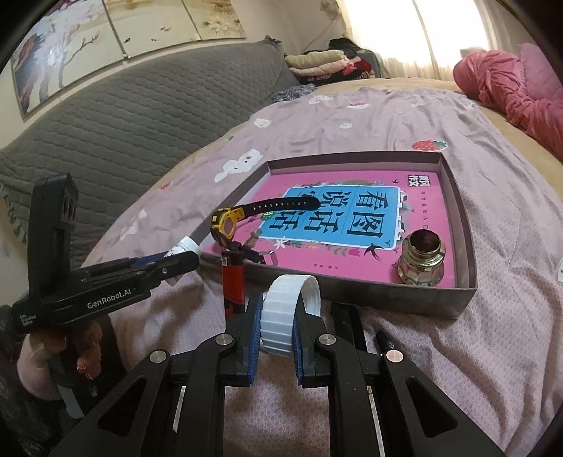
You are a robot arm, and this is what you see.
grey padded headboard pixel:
(123, 122)
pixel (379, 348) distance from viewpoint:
13.5 centimetres
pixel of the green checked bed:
not in the image
